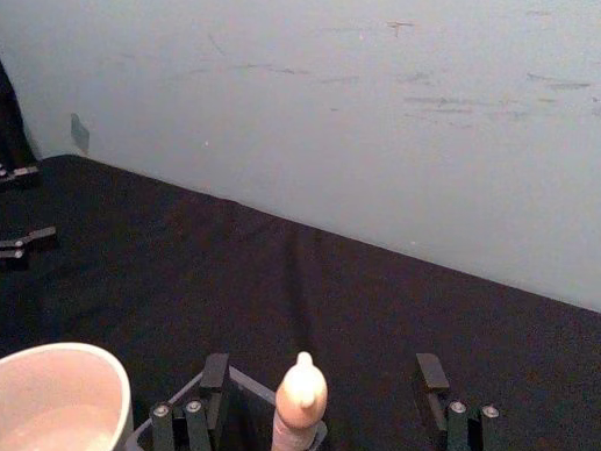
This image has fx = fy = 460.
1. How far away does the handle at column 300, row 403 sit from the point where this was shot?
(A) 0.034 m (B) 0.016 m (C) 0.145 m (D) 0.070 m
C
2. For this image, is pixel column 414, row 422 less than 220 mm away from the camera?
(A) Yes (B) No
B
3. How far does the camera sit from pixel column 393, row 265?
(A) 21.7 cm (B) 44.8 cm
B
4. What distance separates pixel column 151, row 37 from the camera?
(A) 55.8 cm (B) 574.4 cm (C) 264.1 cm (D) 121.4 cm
A
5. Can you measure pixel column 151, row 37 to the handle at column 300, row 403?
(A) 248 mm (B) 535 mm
B
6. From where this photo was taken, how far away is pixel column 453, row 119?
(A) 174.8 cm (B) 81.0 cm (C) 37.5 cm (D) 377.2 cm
C
